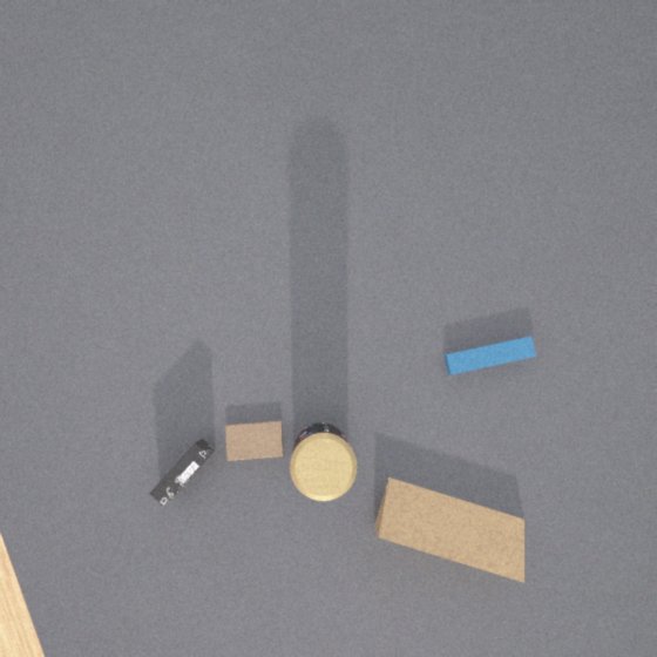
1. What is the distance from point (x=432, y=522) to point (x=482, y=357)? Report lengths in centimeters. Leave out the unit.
16.4
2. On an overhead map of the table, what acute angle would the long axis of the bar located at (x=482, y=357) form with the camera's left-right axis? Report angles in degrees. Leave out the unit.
12
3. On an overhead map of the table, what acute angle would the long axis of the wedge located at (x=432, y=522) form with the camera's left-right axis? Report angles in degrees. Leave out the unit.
17
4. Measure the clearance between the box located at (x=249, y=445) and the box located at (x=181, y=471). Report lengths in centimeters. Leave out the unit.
1.2
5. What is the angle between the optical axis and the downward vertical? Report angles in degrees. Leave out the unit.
4
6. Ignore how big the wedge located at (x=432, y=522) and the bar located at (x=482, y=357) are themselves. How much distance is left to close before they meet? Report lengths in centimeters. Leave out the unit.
11.3
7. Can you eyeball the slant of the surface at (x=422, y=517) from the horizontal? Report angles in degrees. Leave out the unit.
43
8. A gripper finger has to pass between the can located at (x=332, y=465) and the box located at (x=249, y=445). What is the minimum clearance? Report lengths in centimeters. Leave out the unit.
1.0
